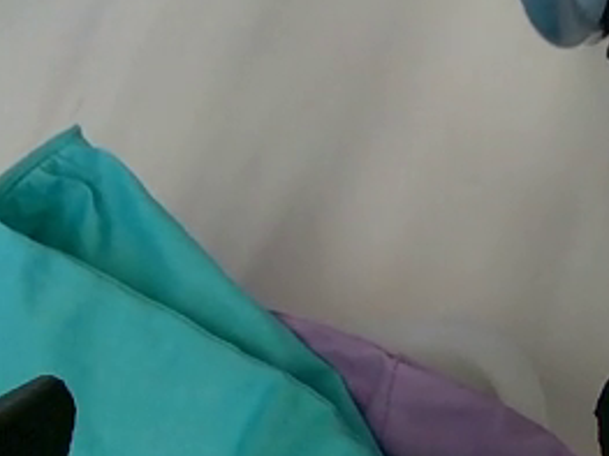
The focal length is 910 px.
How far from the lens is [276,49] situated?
546 mm

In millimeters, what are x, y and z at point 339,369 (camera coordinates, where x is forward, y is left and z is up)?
(299, -12, -47)

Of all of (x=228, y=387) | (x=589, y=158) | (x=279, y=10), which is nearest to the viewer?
(x=228, y=387)

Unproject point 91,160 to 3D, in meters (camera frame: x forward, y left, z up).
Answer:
(0.346, 0.080, 0.025)

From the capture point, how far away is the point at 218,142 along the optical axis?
534 millimetres

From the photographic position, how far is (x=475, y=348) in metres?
0.301

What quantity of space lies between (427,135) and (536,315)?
0.118 meters

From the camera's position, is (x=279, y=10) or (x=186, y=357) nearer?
(x=186, y=357)

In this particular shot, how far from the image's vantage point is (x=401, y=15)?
1.693 feet

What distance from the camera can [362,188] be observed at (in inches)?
18.79

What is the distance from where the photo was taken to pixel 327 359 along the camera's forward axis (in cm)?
30.3

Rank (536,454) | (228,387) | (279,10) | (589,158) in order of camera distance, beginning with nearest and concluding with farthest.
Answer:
(536,454) < (228,387) < (589,158) < (279,10)

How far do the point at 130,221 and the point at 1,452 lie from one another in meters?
0.220

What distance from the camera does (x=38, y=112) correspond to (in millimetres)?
615

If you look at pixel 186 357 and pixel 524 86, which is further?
pixel 524 86

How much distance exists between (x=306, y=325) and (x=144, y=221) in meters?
0.071

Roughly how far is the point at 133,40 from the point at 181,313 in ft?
1.129

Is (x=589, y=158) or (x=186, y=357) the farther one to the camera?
(x=589, y=158)

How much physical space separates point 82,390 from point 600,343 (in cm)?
22.1

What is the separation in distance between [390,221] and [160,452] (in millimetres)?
203

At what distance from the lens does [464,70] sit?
0.481m

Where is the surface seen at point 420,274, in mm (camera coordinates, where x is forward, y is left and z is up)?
(441, -57, -23)

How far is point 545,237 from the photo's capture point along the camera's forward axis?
42.1 cm
